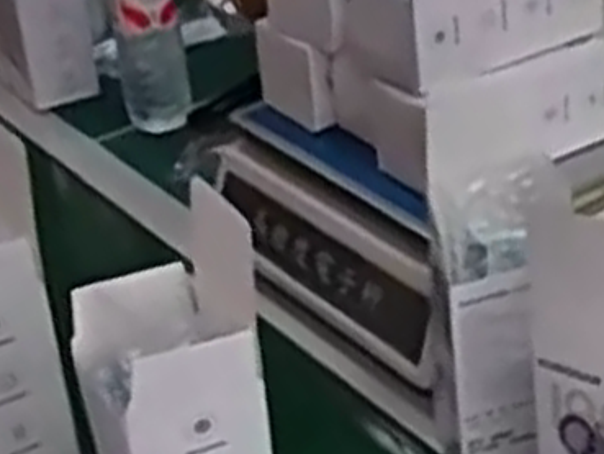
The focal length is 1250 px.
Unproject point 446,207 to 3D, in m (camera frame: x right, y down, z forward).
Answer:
(0.080, -0.011, 0.691)

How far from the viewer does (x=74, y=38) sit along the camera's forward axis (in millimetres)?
1254

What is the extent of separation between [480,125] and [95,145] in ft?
2.191

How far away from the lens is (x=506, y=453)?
28.60 inches

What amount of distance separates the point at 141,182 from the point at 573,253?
0.699m

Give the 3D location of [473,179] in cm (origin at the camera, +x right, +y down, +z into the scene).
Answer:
(9.5, -2.6, 68.9)

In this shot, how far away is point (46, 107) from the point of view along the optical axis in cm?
127.8

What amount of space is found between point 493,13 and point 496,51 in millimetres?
28

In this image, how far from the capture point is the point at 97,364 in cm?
65.4

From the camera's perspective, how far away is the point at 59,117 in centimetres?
127.7

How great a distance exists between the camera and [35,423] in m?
0.757

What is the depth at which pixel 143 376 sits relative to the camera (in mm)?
593

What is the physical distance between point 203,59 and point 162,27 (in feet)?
0.711

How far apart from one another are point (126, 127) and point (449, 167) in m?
0.623

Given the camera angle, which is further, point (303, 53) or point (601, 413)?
point (303, 53)

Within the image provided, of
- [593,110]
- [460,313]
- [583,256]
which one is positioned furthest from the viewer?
[593,110]

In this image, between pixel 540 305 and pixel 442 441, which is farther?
pixel 442 441

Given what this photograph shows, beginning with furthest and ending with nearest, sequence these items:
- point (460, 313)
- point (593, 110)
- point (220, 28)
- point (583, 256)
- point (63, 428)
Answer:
1. point (220, 28)
2. point (593, 110)
3. point (63, 428)
4. point (460, 313)
5. point (583, 256)

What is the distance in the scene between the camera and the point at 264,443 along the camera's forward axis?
630mm

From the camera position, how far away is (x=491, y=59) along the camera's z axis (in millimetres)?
823

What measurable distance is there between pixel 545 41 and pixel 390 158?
0.432 ft

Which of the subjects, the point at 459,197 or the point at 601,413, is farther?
the point at 459,197

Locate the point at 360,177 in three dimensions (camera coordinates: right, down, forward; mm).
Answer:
(44, -37, 936)
